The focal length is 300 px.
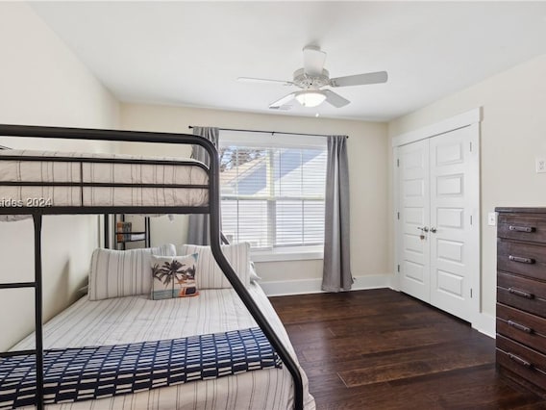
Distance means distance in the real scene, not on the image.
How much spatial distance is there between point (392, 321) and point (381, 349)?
67cm

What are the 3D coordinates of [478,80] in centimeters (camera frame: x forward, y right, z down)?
(277, 197, -120)

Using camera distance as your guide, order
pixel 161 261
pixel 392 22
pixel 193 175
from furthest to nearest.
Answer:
pixel 161 261 → pixel 392 22 → pixel 193 175

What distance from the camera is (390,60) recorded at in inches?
94.2

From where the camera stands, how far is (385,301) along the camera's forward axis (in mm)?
3650

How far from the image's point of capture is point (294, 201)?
404 centimetres

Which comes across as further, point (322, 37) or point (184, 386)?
point (322, 37)

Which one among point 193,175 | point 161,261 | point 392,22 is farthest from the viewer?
point 161,261

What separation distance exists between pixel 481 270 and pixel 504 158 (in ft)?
3.58

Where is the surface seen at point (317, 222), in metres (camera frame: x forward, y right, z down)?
(4.13, 0.63, 0.25)

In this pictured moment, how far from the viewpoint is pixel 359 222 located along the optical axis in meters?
4.21

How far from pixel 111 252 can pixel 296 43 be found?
2.21 metres

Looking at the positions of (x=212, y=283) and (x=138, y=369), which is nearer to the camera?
(x=138, y=369)

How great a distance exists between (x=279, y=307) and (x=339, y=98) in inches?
94.6

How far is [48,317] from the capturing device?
2.07 metres

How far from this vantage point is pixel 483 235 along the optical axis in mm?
2795

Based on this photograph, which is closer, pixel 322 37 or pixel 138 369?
pixel 138 369

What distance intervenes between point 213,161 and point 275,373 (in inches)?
39.7

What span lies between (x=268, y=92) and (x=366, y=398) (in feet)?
9.15

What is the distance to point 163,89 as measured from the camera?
3.09 meters

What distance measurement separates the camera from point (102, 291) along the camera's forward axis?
2366 mm

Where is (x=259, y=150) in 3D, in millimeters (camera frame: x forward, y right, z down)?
(3930, -179, -719)

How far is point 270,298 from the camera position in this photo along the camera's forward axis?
3.86 m
